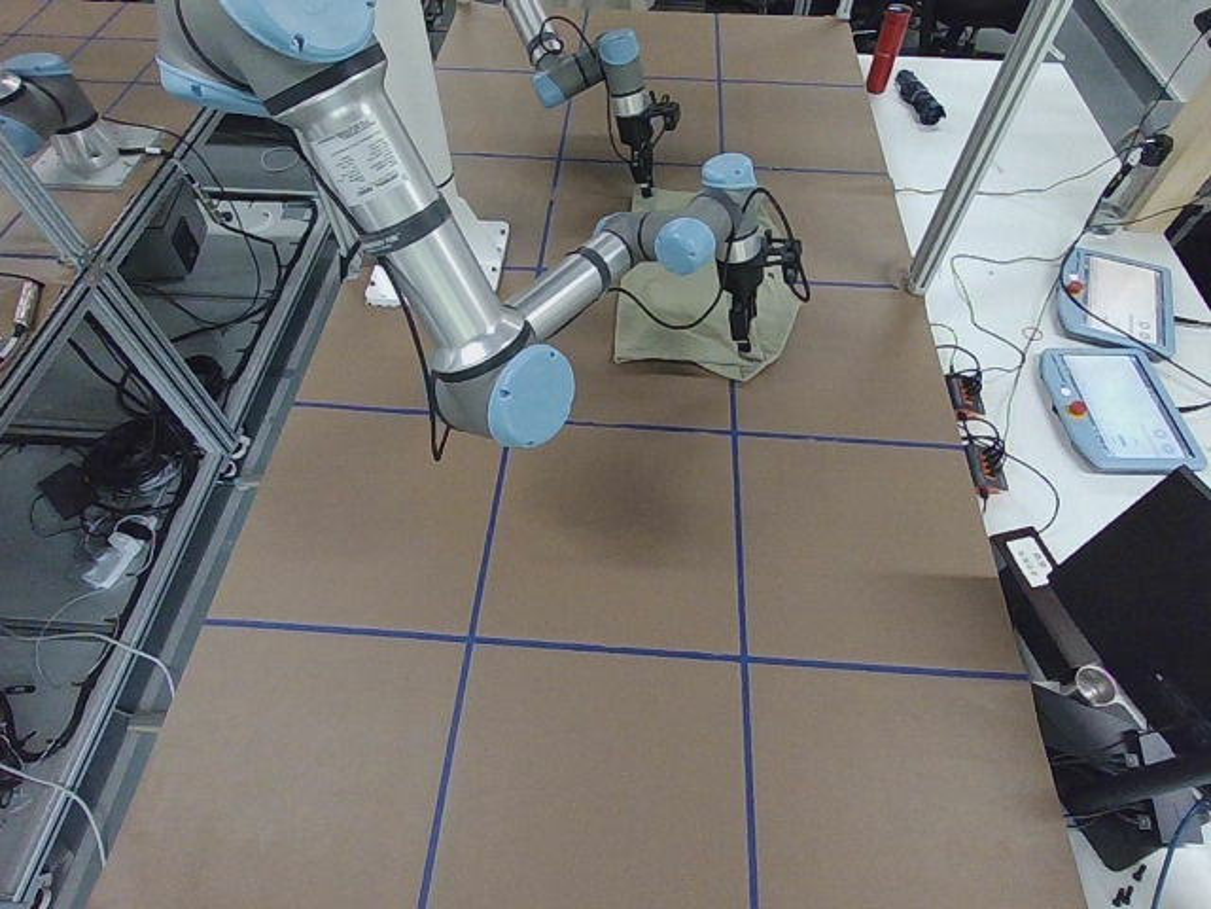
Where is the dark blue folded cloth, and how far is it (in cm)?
(920, 97), 202.6 cm
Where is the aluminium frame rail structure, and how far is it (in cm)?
(142, 368), 175.4 cm
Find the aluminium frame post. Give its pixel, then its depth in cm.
(1039, 33), 102.0 cm
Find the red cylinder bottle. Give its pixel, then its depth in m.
(894, 31), 1.952 m
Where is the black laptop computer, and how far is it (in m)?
(1132, 603), 0.890 m
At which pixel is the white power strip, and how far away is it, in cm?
(110, 565), 185.9 cm
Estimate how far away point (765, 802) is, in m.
0.90
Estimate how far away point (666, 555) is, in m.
1.10
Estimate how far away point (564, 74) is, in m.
1.49
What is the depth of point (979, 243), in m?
1.70
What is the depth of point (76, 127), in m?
1.64
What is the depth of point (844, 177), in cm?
167.7
